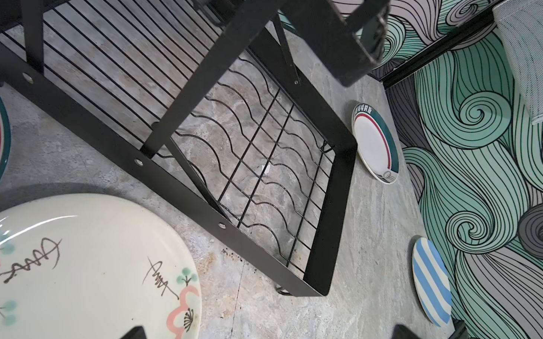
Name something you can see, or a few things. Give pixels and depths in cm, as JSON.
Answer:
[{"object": "cream plate", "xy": [50, 291], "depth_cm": 19.6}]

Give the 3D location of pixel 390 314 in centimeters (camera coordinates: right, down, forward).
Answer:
(23.6, 27.1, 48.2)

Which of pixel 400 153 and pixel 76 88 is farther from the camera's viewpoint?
pixel 400 153

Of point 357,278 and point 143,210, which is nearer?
point 143,210

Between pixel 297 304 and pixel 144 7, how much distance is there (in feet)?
1.412

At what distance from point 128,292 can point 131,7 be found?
0.318 metres

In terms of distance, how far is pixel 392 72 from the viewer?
34.19 inches

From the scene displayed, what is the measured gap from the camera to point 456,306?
2.313ft

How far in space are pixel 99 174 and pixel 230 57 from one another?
0.663 ft

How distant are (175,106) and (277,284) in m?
0.265

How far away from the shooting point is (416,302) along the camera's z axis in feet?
1.835

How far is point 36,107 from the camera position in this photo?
23.9 cm

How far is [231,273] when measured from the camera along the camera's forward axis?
304mm

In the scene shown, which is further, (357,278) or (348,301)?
(357,278)

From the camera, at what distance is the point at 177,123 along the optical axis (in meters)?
0.181

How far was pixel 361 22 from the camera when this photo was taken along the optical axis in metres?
0.105

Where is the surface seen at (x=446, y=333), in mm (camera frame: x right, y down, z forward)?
(442, 387, 606)

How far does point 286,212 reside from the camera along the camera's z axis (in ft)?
1.286
